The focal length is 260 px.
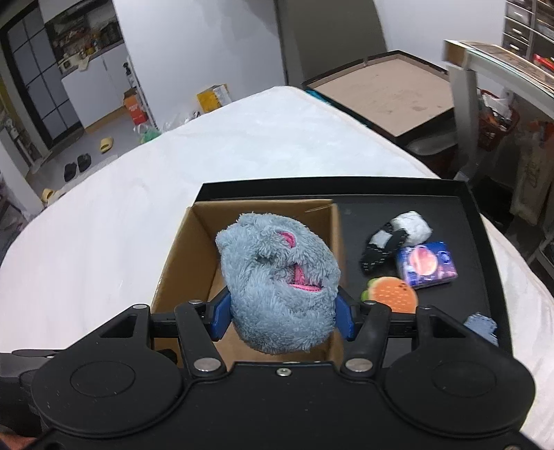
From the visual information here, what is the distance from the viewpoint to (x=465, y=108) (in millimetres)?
326

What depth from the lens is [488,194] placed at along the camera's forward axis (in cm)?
54.3

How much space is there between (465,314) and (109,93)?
110.65 inches

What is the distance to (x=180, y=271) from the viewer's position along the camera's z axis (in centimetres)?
23.5

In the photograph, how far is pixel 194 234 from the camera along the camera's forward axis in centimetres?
25.6

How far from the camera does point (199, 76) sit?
1.233 meters

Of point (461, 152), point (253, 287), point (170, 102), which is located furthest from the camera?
point (170, 102)

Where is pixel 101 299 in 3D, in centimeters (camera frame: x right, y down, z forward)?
(-26.8, 10.5, 30.7)

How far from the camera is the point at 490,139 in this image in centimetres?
39.9

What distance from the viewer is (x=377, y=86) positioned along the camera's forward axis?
57.3 cm

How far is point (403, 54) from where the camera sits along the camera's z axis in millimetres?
623

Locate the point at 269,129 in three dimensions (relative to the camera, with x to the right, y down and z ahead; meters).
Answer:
(-0.025, -0.202, 0.500)

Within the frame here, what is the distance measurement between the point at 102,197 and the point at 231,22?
1258 millimetres

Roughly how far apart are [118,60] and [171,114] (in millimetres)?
1268

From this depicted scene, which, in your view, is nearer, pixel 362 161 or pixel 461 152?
pixel 362 161

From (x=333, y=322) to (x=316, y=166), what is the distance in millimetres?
323

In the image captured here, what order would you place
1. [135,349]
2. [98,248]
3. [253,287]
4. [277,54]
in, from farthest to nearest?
[277,54]
[98,248]
[253,287]
[135,349]

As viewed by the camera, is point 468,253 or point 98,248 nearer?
point 468,253

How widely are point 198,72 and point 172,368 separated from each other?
154.2cm

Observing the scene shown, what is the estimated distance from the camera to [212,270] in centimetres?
29.4

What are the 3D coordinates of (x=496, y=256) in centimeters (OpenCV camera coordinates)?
(28.7, 3.7, 25.6)

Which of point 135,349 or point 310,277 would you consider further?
point 310,277

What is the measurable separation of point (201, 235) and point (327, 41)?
710 millimetres
